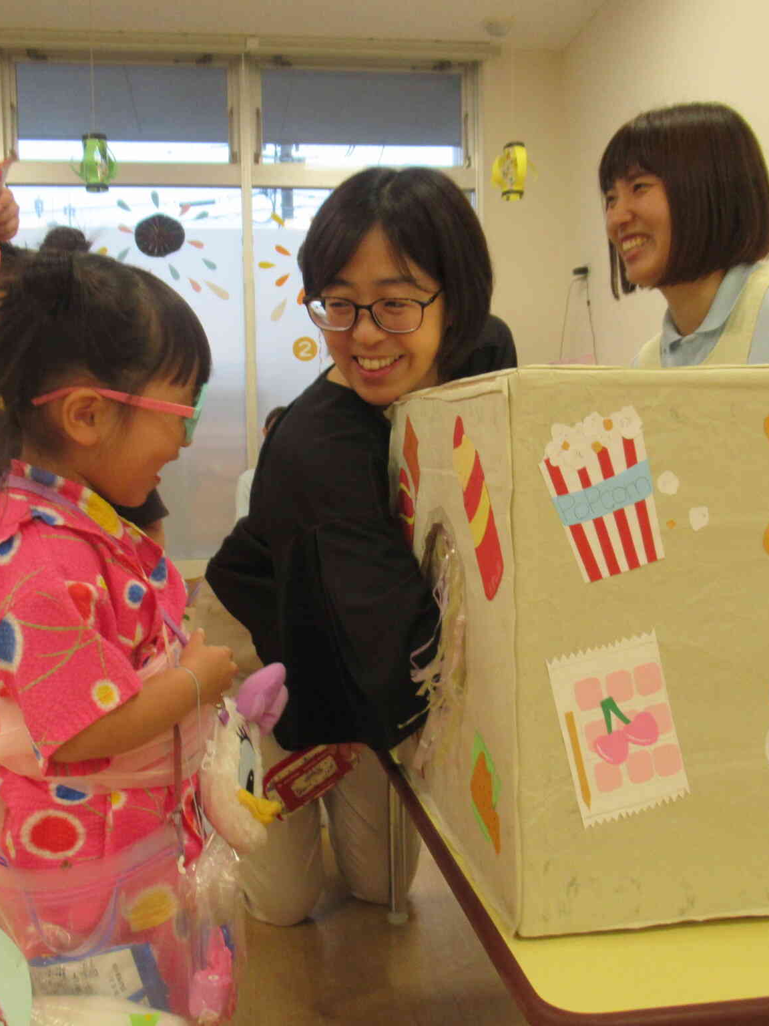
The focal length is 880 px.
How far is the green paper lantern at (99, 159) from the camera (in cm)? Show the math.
Opposite edges: (101, 133), (93, 192)
Physical span ≈ 27.4 cm
Span in the image = √((101 − 93)² + (192 − 133)²) = 60 px
Distance from the camera = focal length × physical span / span in the image = 880 × 27.4 / 60 = 401.9 cm
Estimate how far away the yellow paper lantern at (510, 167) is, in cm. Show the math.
Opposite edges: (514, 141), (508, 201)
Physical span ≈ 25.8 cm
Span in the image = √((514 − 508)² + (201 − 141)²) = 60 px
Distance from the camera = focal length × physical span / span in the image = 880 × 25.8 / 60 = 378.4 cm
